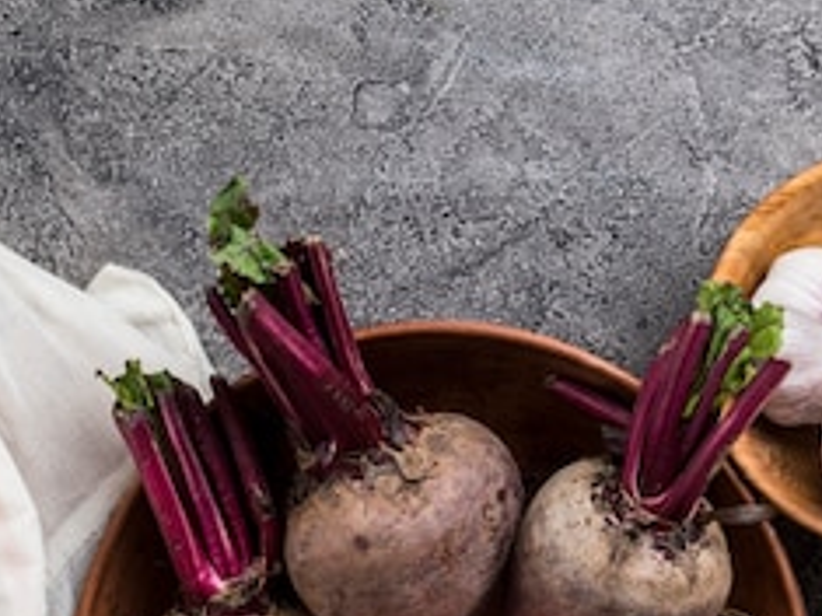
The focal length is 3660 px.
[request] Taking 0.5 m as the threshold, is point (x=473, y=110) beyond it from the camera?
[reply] Yes
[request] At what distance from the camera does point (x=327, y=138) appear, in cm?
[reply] The depth is 111.5 cm.
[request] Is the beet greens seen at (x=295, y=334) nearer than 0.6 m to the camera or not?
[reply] No
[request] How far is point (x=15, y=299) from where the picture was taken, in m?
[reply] I'd estimate 1.054 m.
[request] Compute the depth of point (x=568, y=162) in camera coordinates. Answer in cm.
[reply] Point (x=568, y=162) sits about 111.5 cm away.
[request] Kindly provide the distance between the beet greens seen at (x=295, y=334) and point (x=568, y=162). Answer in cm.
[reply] About 14.3 cm.
